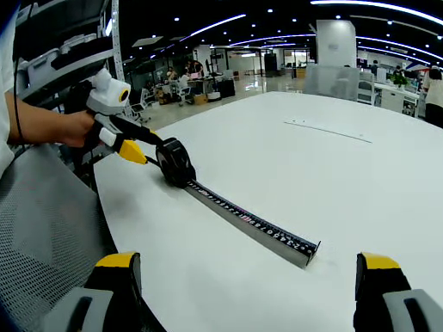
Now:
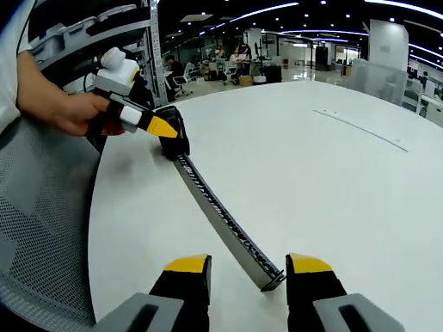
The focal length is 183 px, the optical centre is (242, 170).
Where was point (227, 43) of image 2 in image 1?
[177, 63]
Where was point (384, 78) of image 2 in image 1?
[336, 75]
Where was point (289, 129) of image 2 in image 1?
[270, 143]
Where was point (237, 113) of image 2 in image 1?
[218, 135]
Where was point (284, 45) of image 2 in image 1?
[232, 57]
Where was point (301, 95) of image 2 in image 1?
[267, 108]
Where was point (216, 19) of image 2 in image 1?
[166, 40]
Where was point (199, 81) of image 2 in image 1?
[155, 106]
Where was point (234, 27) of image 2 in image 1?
[183, 47]
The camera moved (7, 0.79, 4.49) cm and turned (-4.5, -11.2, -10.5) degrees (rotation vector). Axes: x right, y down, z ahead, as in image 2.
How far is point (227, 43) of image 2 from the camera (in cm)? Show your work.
In image 1: (177, 63)
Lens distortion: too large to triangulate
Depth ≈ 499.4 cm
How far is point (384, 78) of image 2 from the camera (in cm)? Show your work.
In image 1: (336, 75)
Lens distortion: too large to triangulate
Depth ≈ 83.5 cm
